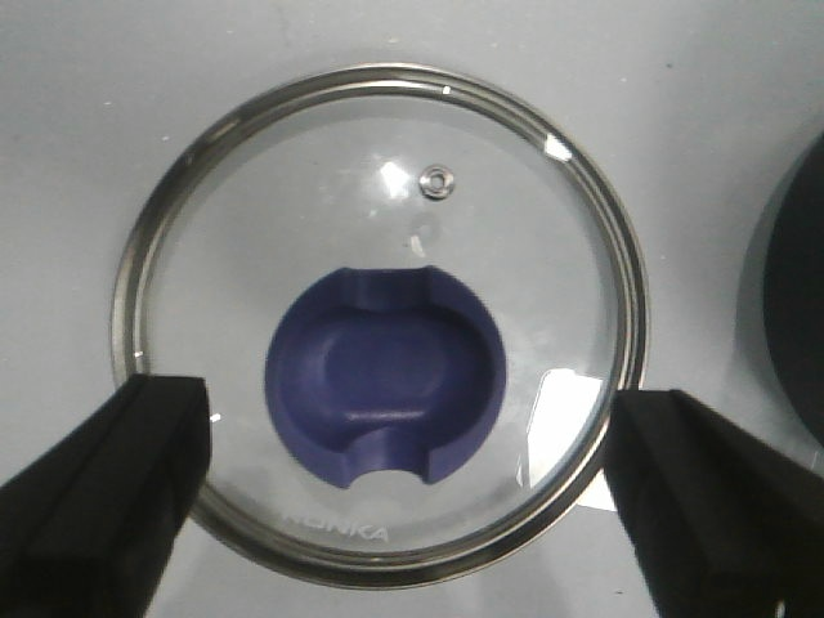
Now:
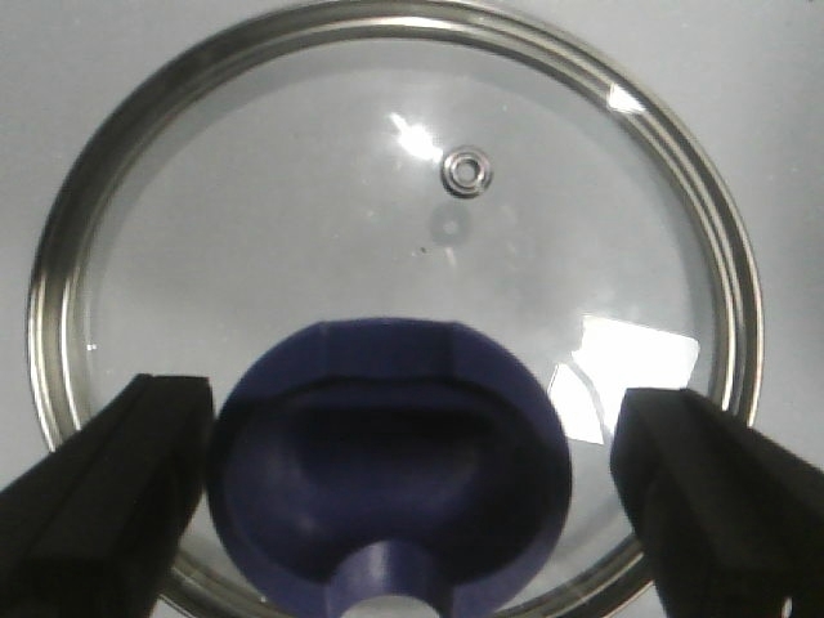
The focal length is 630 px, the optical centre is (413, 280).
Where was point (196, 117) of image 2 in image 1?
[243, 152]
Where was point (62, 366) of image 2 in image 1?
[136, 339]
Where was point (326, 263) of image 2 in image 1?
[337, 257]
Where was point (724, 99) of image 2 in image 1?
[617, 135]
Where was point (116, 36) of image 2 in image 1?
[186, 96]
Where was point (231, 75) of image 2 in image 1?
[269, 122]
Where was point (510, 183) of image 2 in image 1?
[471, 196]
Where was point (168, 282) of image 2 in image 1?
[217, 275]
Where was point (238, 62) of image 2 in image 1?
[275, 113]
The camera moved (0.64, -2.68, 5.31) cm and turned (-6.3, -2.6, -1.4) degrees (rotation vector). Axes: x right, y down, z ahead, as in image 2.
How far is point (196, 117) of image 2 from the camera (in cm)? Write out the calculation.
In image 1: (243, 152)
Lens distortion: small
With the camera's turn undone = (243, 152) rotated by (6.3, 2.6, 1.4) degrees = (273, 76)
Shift in x = 273 - 196 = 77 px
Pixels from centre = 273 - 413 = -140 px
Depth = (focal length * move right - pixels from centre * move ahead) / shift = (630 * 0.64 - (-140) * 5.31) / 77 = (403.2 - (-743.4)) / 77 = 1146.6 / 77 = 14.9 cm
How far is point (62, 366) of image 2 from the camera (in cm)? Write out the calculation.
In image 1: (136, 339)
Lens distortion: small
With the camera's turn undone = (136, 339) rotated by (6.3, 2.6, 1.4) degrees = (170, 263)
Shift in x = 170 - 62 = 108 px
Pixels from centre = 170 - 413 = -243 px
Depth = (focal length * move right - pixels from centre * move ahead) / shift = (630 * 0.64 - (-243) * 5.31) / 108 = (403.2 - (-1290.33)) / 108 = 1693.53 / 108 = 15.7 cm
